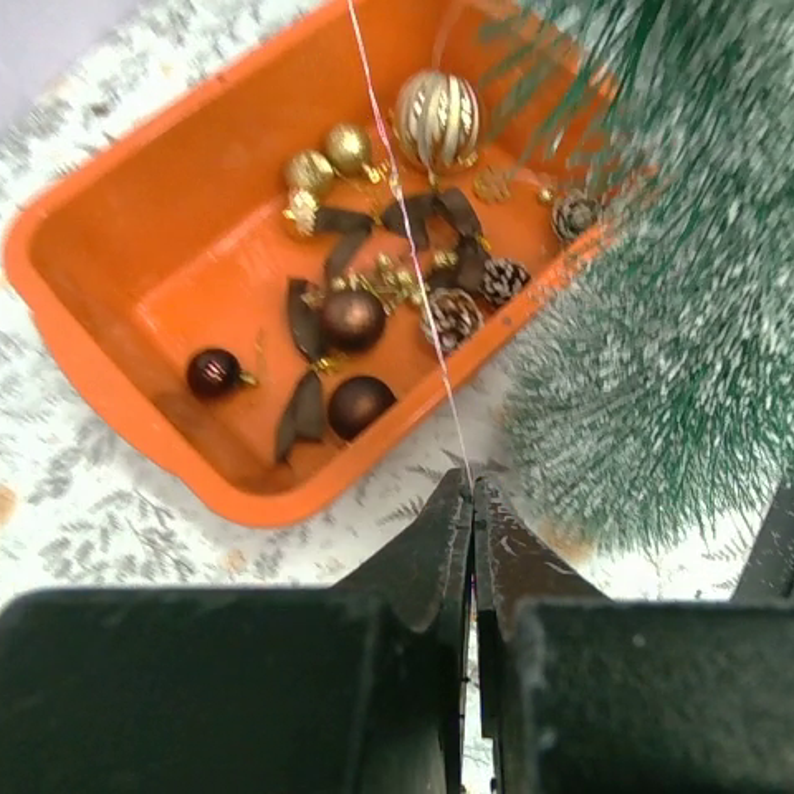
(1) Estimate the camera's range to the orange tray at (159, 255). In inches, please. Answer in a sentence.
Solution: From where the picture was taken, the orange tray at (159, 255) is about 18.8 in away.
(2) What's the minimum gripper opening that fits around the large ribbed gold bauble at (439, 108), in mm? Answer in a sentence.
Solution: The large ribbed gold bauble at (439, 108) is roughly 66 mm across.
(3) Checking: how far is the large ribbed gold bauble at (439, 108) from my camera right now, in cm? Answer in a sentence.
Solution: The distance from the camera to the large ribbed gold bauble at (439, 108) is 48.0 cm.
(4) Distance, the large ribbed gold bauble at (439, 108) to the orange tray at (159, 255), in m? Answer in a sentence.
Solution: The orange tray at (159, 255) lies at a distance from the large ribbed gold bauble at (439, 108) of about 0.236 m.
